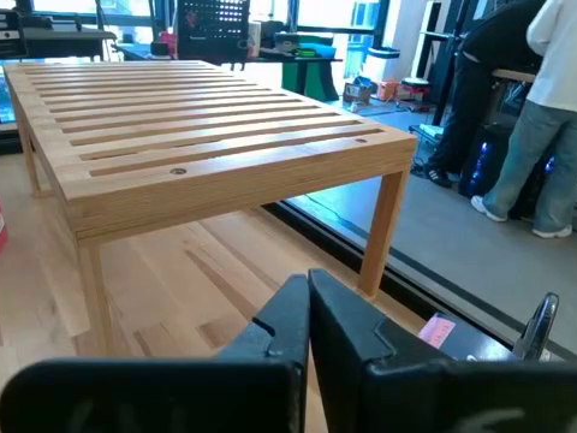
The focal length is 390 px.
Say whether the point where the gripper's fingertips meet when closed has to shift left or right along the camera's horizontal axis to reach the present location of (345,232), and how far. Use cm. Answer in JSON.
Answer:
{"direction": "right", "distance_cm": 6.4}

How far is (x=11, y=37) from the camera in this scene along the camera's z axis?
48.9 centimetres

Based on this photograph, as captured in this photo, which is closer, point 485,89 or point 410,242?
point 410,242

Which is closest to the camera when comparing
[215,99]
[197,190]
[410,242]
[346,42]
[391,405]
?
[391,405]

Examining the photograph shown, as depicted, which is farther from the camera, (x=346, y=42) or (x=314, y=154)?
(x=346, y=42)

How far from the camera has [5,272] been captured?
0.37 m

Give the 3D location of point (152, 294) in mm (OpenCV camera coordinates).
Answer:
(-131, 74, 367)

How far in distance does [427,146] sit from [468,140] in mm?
482

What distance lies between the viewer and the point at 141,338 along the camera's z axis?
318mm

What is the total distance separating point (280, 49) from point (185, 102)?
3.21m

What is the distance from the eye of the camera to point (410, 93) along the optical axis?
14.920 feet

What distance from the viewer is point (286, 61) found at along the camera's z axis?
3165 millimetres

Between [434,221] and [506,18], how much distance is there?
123.8 cm

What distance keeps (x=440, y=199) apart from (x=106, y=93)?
2761 millimetres

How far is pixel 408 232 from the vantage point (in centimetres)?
233.0

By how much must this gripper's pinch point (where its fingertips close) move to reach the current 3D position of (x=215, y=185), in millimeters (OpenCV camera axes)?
(-47, -36, 108)

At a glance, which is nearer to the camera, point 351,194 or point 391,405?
point 391,405

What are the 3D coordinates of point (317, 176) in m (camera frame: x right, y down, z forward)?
(0.020, -0.027, 0.265)

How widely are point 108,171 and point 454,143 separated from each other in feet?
9.95

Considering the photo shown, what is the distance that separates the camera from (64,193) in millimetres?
175

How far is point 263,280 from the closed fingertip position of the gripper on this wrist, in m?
0.30

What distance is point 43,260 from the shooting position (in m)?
0.39

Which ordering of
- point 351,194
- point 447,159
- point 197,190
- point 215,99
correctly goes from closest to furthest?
1. point 197,190
2. point 215,99
3. point 351,194
4. point 447,159

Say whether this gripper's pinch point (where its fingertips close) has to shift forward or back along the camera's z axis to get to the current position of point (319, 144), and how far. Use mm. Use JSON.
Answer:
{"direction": "forward", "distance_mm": 164}

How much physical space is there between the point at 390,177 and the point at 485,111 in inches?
110.32

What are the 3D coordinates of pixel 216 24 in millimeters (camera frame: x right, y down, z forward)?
(-479, -1276, 2560)

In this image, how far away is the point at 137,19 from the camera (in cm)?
309.0
